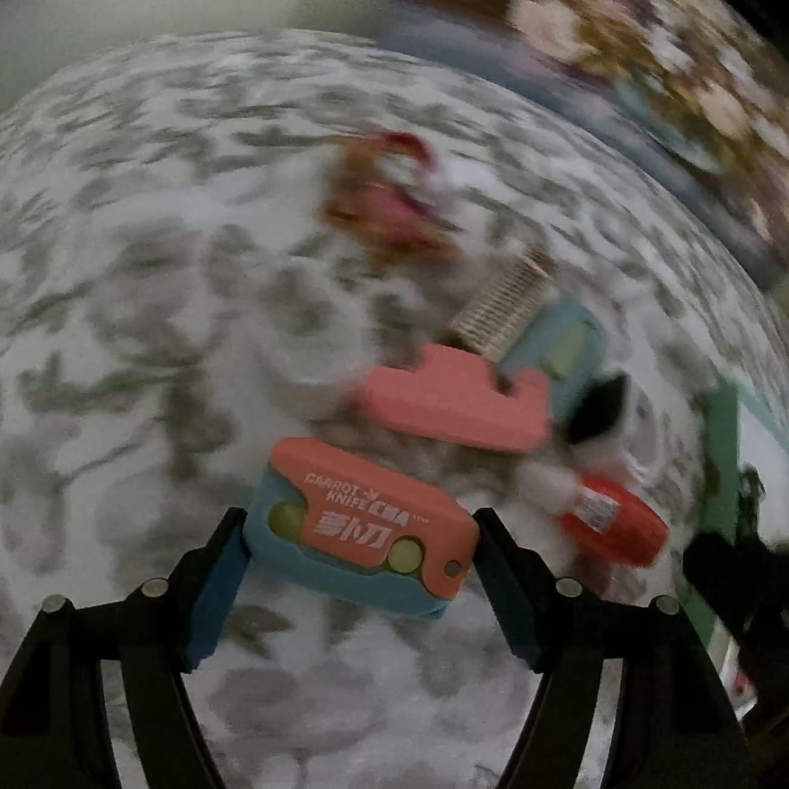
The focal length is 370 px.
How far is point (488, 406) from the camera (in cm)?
12.6
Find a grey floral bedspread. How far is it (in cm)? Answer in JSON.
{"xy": [74, 412], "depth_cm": 12.4}
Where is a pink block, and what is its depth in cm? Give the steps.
Pixel: (451, 401)
Edges: (448, 441), (467, 352)
Size in pixels = sqrt((467 - 448)**2 + (441 - 352)**2) = 91 px
True size ~ 3.3 cm
Distance from the camera = focal length * true size / size in pixels = 370 * 3.3 / 91 = 13.4 cm
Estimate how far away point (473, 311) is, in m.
0.14
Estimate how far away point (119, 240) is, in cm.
14.6
